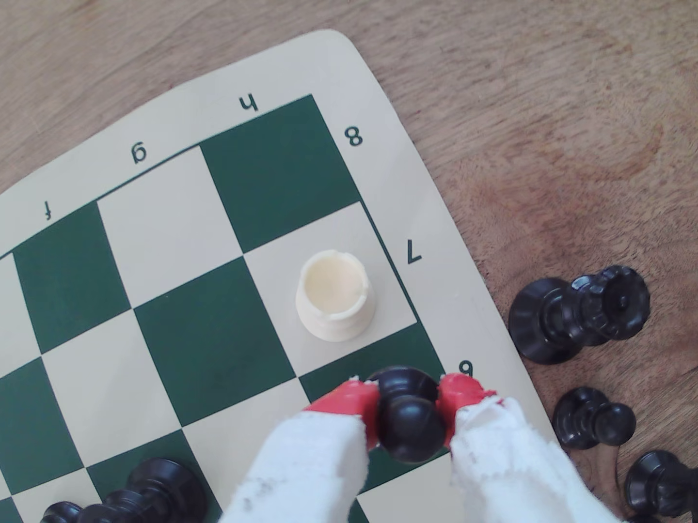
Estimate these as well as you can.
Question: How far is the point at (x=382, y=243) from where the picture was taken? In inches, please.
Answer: It's 6.6 inches away.

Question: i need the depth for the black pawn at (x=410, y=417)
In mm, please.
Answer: That's 111 millimeters.

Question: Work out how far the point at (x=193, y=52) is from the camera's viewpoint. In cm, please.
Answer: Looks like 18.1 centimeters.

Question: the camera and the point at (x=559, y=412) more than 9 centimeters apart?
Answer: Yes.

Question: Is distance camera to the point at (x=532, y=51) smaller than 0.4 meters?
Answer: Yes.

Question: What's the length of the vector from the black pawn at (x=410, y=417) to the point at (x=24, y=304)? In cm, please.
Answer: Somewhere around 13.0 centimeters.

